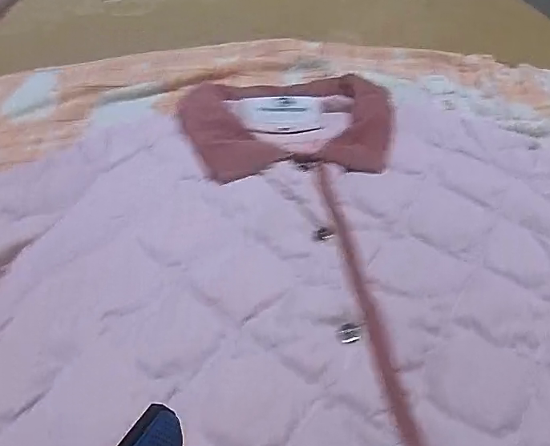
Pixel <397, 137> — depth?
Answer:
506 mm
Please tell me whether pixel <345, 131> or pixel <208, 310> is farther from the camera.
Answer:
pixel <345, 131>
Please tell me the depth of pixel <99, 67> as seen from the camera.
Answer:
688 mm
What's the distance from my viewpoint to pixel <109, 323>?
Answer:
316 mm
Along the viewing direction, how far away is pixel <71, 355>?
Answer:
295 mm
In this picture, how far from the camera is pixel <382, 439>?
Answer:
254 mm
